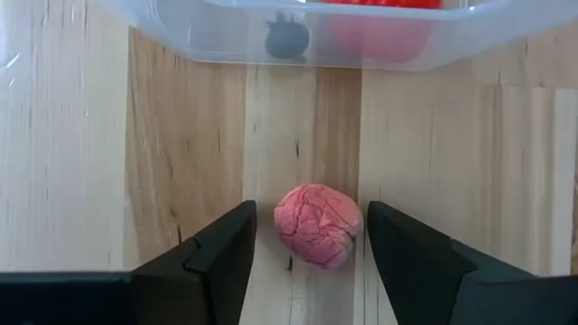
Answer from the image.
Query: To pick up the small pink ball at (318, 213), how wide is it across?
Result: Probably around 2.7 centimetres.
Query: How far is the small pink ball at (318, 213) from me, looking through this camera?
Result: That's 9.3 centimetres.
